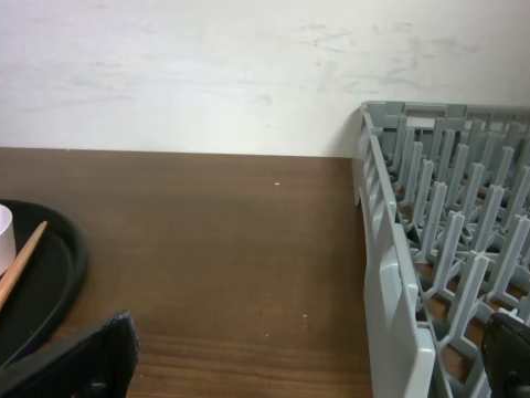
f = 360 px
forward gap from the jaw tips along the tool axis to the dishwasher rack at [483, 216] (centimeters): 24.6
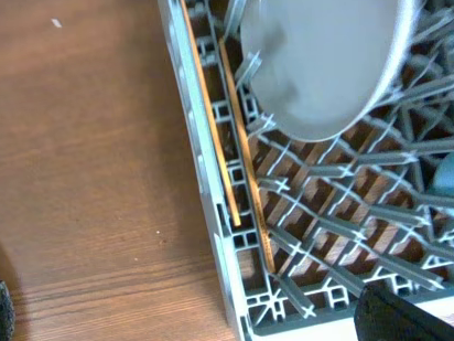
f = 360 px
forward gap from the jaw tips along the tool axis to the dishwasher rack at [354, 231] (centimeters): 17.6
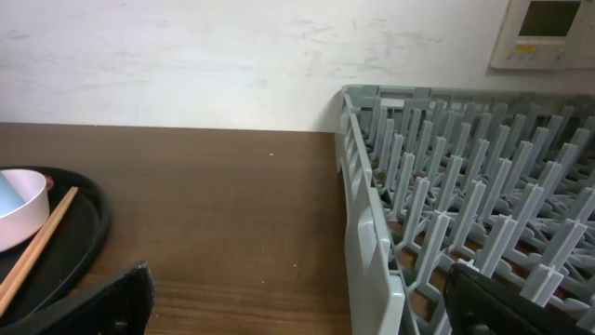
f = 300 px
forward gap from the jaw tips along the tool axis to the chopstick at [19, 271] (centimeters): 14.3
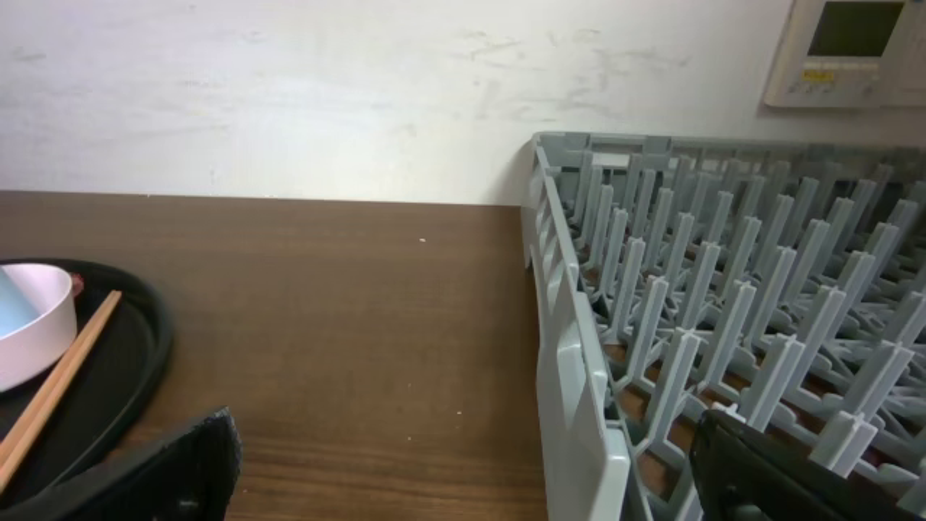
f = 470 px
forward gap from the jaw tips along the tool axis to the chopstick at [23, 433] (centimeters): 13.5
